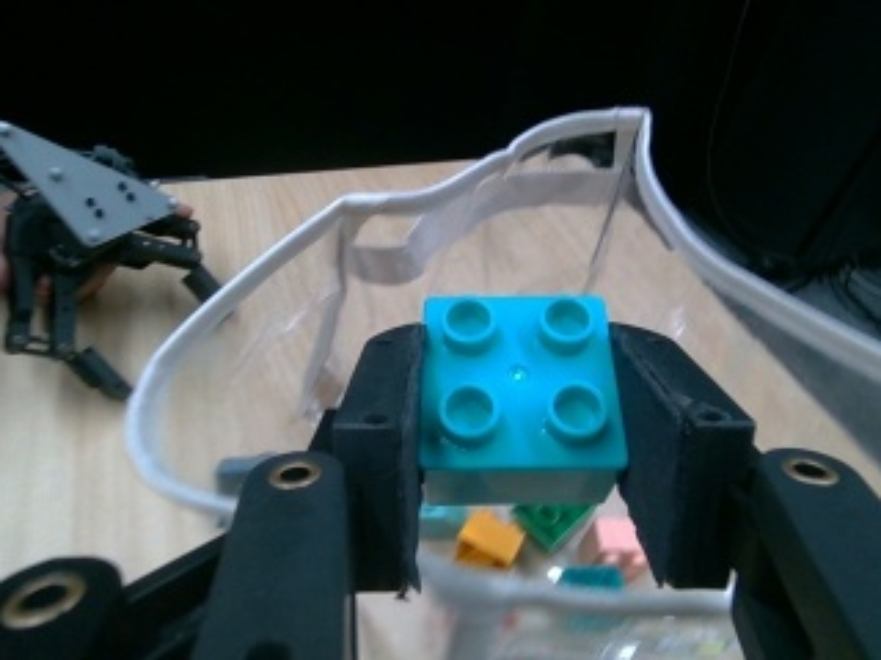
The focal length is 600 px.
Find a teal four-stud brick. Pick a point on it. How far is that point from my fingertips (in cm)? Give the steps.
Where the fingertips would meet: at (511, 365), depth ≈ 11.2 cm
Teal four-stud brick: at (521, 394), depth ≈ 9.7 cm
Forward = object depth - fingertip depth = 9.7 - 11.2 = -1.5 cm
Right of the fingertips ≈ 0.0 cm
Down from the fingertips ≈ 0.4 cm
Total distance = sqrt(forward^2 + right^2 + down^2) = sqrt((-1.5)^2 + 0.0^2 + 0.4^2) = 1.6 cm
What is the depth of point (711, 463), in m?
0.073
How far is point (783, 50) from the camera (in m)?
1.348
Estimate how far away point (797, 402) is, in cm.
47.2
